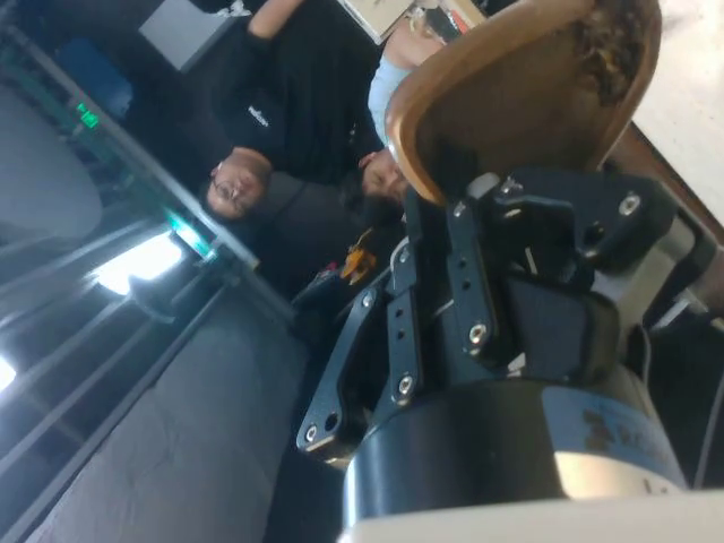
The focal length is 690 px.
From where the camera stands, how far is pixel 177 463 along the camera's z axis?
2.75m

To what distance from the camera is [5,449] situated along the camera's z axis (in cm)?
217.5

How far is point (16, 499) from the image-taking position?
2.06 meters

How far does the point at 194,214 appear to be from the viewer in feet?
14.58

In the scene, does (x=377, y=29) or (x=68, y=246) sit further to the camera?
(x=68, y=246)

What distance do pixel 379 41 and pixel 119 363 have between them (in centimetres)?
211.0

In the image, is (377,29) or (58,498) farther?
(58,498)

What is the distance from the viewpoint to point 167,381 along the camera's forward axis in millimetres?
3110

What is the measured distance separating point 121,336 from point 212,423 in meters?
0.57

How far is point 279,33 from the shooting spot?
213.3cm

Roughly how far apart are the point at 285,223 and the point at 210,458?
2.15 metres

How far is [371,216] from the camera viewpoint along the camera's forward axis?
1.91 m

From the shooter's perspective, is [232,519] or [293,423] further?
[293,423]

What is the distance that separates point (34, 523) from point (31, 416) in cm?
42.6

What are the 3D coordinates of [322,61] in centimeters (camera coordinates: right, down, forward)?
(-13.0, -69.9, 217.2)

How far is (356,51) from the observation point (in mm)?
2189

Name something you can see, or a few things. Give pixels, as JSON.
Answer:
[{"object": "cup", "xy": [515, 84]}]

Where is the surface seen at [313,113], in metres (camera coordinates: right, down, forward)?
(-0.164, -0.554, 2.242)
